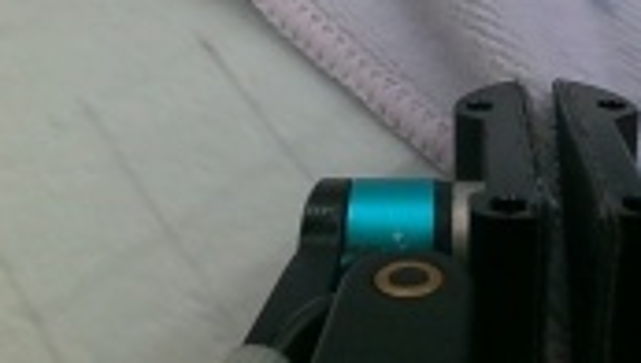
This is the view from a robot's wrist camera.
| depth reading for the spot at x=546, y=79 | 4.0 inches |
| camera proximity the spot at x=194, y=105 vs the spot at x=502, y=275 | The spot at x=502, y=275 |
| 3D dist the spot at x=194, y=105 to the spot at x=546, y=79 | 2.1 inches |
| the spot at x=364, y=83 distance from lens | 4.1 inches |
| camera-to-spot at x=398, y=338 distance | 2.5 inches |
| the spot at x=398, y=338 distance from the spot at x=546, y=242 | 0.9 inches |
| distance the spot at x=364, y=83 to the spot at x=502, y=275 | 1.5 inches |
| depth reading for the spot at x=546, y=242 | 3.1 inches |
